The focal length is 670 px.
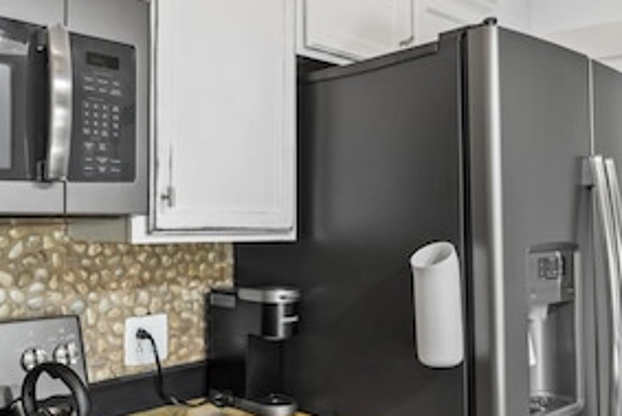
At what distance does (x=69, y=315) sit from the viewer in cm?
146

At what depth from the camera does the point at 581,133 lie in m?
1.56

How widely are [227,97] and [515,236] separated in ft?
2.20

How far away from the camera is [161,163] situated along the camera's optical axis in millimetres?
1335

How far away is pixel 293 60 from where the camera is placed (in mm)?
1628

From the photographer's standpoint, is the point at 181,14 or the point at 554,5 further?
the point at 554,5

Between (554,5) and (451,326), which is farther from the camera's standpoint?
(554,5)

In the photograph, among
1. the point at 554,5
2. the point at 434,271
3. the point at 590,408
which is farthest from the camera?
the point at 554,5

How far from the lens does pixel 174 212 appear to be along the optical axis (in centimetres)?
137

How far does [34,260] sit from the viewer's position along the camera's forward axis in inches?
58.4

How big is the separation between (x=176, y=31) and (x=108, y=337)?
745 mm

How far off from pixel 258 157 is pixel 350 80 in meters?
0.29

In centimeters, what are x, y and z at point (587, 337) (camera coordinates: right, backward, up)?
(63, -157, -30)

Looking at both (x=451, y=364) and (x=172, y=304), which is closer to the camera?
(x=451, y=364)

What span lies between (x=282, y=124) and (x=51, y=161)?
0.63 metres

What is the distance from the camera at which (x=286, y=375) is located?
1730mm

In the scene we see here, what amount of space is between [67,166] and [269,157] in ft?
1.81

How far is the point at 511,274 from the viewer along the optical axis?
1.36 m

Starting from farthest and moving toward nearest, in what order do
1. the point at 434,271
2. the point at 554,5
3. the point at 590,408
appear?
the point at 554,5 → the point at 590,408 → the point at 434,271

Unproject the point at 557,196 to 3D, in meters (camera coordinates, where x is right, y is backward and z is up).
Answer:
(0.53, -1.48, 0.02)

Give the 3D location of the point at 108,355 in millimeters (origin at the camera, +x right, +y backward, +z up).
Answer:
(-489, -1612, -354)

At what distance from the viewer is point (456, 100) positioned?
1.38 meters

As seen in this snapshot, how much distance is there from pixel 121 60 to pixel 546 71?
2.88 feet
